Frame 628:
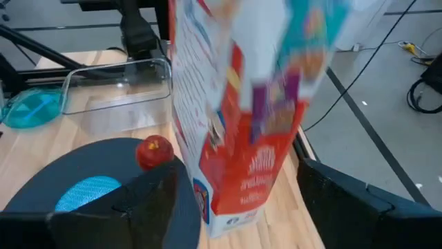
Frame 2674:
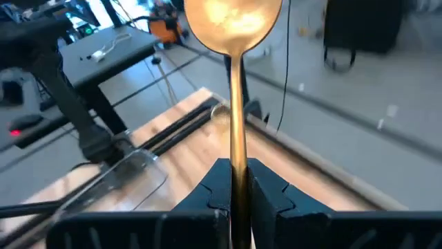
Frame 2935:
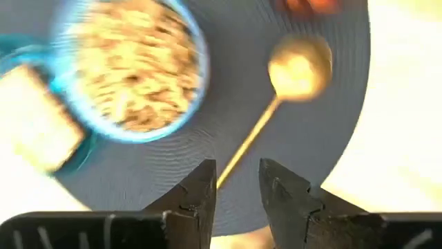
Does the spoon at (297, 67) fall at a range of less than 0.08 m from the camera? nope
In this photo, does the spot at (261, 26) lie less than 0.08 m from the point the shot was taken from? nope
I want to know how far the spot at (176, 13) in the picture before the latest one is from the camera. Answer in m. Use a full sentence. In camera coordinates, the spot at (176, 13) in the picture before the latest one has a depth of 3.50 m.
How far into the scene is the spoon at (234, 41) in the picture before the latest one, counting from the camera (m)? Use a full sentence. The distance between the lens and the spoon at (234, 41) in the picture before the latest one is 0.13 m.
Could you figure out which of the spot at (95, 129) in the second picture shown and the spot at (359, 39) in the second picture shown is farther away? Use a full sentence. Of the pair the spot at (95, 129) in the second picture shown and the spot at (359, 39) in the second picture shown, the one farther out is the spot at (359, 39) in the second picture shown.
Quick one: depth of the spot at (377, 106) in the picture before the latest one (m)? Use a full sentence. The z-distance from the camera to the spot at (377, 106) in the picture before the latest one is 1.73 m.
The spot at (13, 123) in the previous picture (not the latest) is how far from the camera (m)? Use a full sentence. The distance from the camera to the spot at (13, 123) in the previous picture (not the latest) comes out to 0.89 m.
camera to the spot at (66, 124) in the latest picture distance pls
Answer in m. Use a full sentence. The distance between the lens and the spot at (66, 124) in the latest picture is 0.24 m.
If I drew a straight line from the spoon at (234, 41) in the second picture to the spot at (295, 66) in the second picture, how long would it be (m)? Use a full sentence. distance from the spoon at (234, 41) in the second picture to the spot at (295, 66) in the second picture is roughly 2.45 m
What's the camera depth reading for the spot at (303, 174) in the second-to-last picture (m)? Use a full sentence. The depth of the spot at (303, 174) in the second-to-last picture is 0.55 m.
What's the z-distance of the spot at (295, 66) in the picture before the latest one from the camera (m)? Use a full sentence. The distance between the lens and the spot at (295, 66) in the picture before the latest one is 2.37 m.
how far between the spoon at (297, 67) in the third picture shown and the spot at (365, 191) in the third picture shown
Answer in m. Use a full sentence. The straight-line distance between the spoon at (297, 67) in the third picture shown and the spot at (365, 191) in the third picture shown is 0.14 m.
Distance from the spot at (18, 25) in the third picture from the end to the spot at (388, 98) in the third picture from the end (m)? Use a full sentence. The estimated distance from the spot at (18, 25) in the third picture from the end to the spot at (388, 98) in the third picture from the end is 3.78 m.
